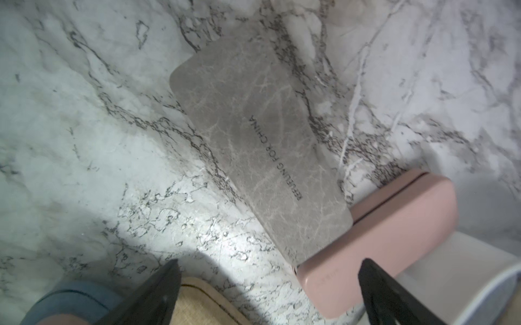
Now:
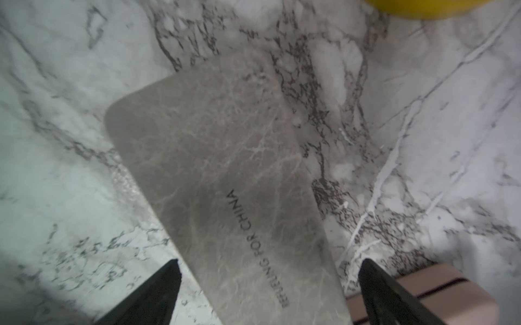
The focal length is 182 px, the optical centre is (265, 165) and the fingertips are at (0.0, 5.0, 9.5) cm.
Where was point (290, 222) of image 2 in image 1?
[292, 133]
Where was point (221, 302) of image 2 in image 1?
[256, 200]
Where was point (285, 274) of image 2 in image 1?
[295, 173]
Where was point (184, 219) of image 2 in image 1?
[224, 140]
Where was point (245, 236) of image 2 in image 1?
[265, 147]
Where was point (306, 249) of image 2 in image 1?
[306, 151]
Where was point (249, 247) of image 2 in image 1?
[268, 156]
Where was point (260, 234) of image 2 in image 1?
[274, 145]
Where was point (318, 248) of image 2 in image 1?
[313, 150]
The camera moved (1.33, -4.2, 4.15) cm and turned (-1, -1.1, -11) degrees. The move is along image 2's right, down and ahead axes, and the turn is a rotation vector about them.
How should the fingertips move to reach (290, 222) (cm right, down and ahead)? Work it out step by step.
Match in image 1: (292, 133)
Lens distortion: small, but non-square pixels can throw off triangulation
Depth by eye ≈ 8.2 cm
Right of the camera ≈ 1.1 cm
Down from the camera ≈ 2.4 cm
From the fingertips = (right, down, depth) - fingertips = (1.1, 2.4, 8.2) - (0.0, 5.0, 9.5) = (1.1, -2.6, -1.3) cm
Would the fingertips close on that exact spot? no
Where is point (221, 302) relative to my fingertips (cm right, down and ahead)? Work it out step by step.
Match in image 1: (256, 200)
Lens distortion: small
Without the rotation = (256, 200) rotated by (1, 1.1, 11) degrees = (253, 195)
Parallax in y = 195 - 302 = -107 px
Pixels from centre = 195 - 165 = 30 px
Depth = (focal length · move down - pixels from centre · move ahead) / parallax = (182 · (-4.2) - 30 · 4.15) / (-107) = (-764.4 - 124.5) / (-107) = -888.9 / (-107) = 8.3 cm
Right of the camera ≈ -2.0 cm
Down from the camera ≈ 5.9 cm
From the fingertips = (right, down, depth) - fingertips = (-2.0, 5.9, 8.3) - (0.0, 5.0, 9.5) = (-2.0, 0.9, -1.2) cm
Would the fingertips close on that exact spot? maybe
